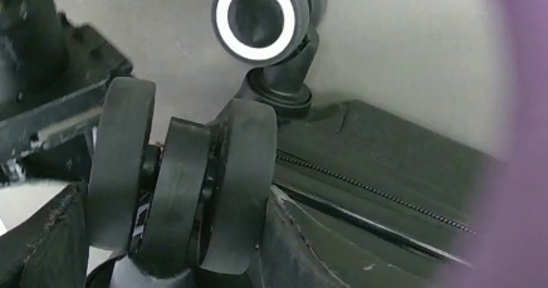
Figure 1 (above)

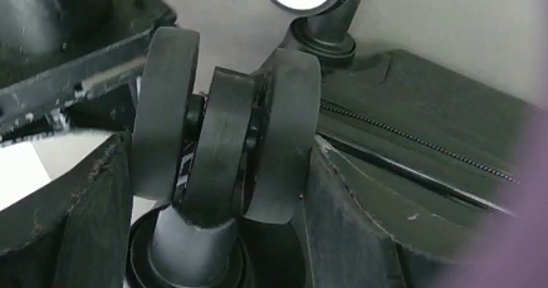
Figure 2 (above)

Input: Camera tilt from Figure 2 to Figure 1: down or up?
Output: Up.
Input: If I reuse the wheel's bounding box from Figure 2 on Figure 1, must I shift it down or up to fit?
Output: Down.
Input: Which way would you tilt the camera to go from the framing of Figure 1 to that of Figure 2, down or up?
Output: Down.
